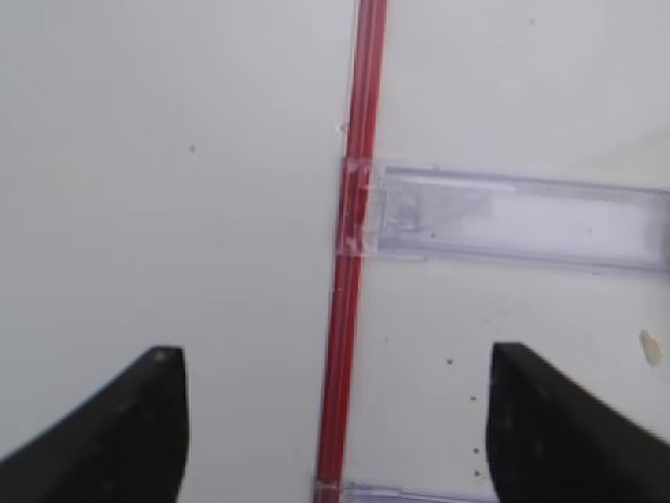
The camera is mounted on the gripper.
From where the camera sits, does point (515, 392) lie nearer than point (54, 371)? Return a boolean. true
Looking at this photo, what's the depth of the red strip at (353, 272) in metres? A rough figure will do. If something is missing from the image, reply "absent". 0.27 m or so.
